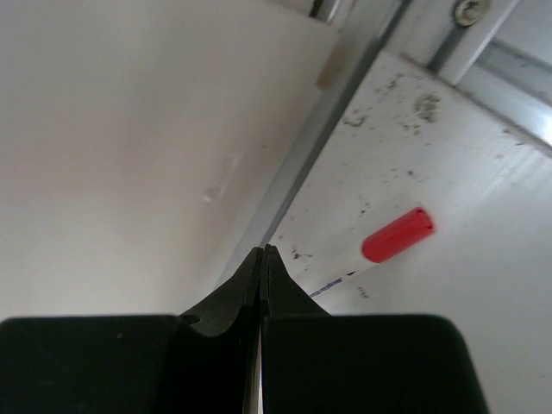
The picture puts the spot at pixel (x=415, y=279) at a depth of 5.8 inches.
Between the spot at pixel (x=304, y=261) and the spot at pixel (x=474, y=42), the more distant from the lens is the spot at pixel (x=304, y=261).
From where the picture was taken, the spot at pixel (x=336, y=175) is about 6.7 inches away.
